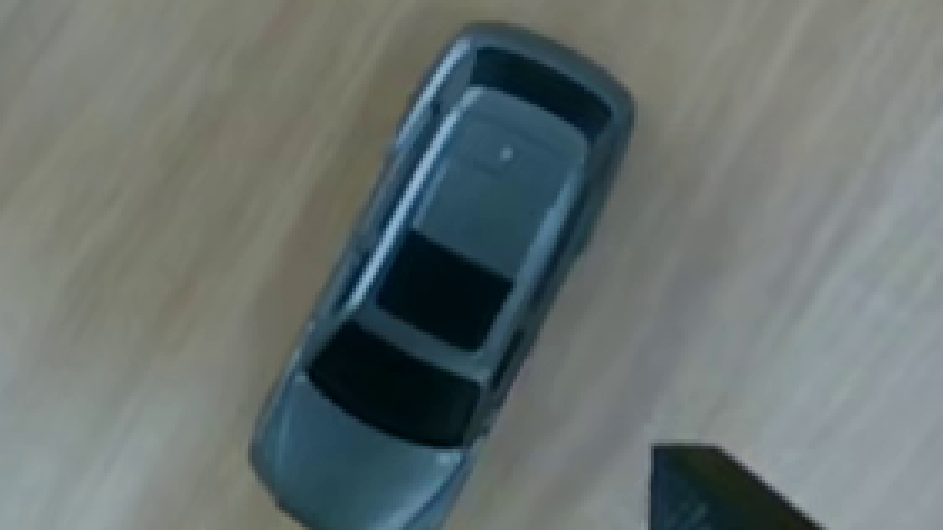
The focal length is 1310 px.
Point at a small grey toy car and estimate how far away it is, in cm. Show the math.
Position in the image: (444, 286)
Edges: (347, 244), (534, 335)
Span in pixels = √((534 − 347)² + (335 − 244)²) = 208 px
Physical span ≈ 2.5 cm
Depth = focal length × physical span / span in pixels = 1310 × 2.5 / 208 = 15.7 cm
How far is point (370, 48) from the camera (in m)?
0.170
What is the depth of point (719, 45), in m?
0.171
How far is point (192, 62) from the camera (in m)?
0.169
